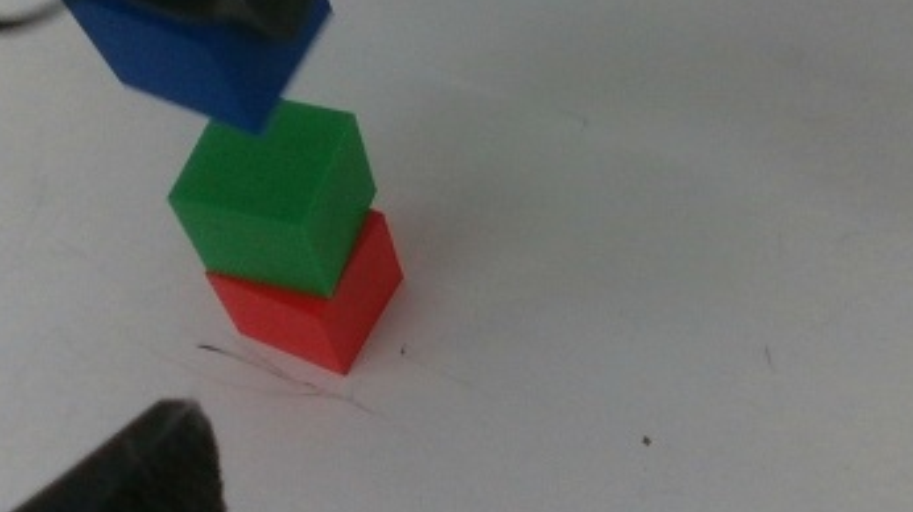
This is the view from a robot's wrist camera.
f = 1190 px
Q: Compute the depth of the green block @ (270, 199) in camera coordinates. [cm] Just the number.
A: 40
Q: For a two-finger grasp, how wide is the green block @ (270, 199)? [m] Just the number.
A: 0.07
